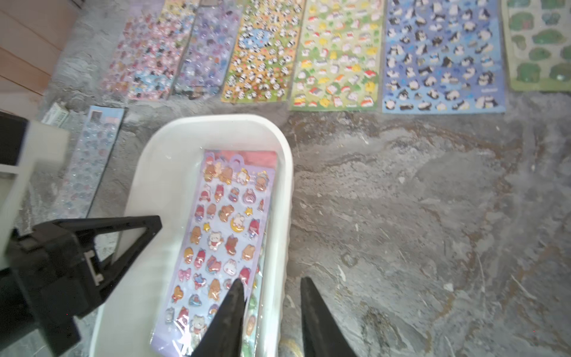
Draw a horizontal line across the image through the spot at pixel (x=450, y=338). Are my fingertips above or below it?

above

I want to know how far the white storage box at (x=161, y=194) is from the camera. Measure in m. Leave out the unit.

0.23

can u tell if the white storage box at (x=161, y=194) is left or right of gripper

left

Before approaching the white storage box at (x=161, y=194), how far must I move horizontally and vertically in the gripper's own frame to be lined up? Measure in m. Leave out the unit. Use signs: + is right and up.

[-0.13, -0.03]

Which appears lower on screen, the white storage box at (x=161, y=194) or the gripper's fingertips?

the gripper's fingertips

